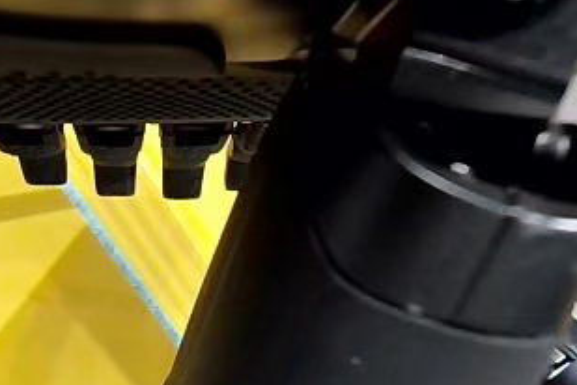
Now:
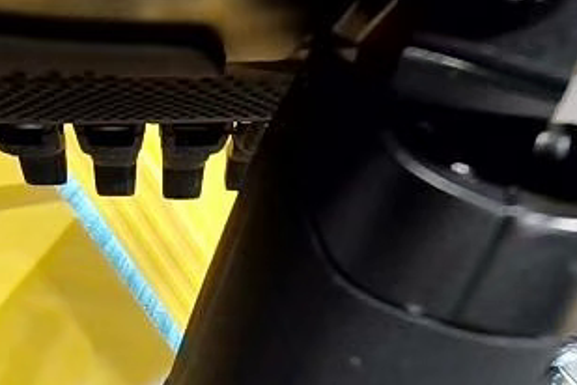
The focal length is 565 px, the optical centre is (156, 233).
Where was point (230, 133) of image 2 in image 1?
on the gripper
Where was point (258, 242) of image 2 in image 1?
on the gripper
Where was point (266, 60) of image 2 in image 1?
on the gripper
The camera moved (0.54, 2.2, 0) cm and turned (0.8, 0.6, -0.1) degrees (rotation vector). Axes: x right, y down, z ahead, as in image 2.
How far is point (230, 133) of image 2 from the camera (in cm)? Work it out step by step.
In image 1: it moves with the camera, so can't triangulate
Estimated depth ≈ 12.6 cm
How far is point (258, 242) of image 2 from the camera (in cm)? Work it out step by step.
In image 1: it moves with the camera, so can't triangulate
Estimated depth ≈ 6.8 cm
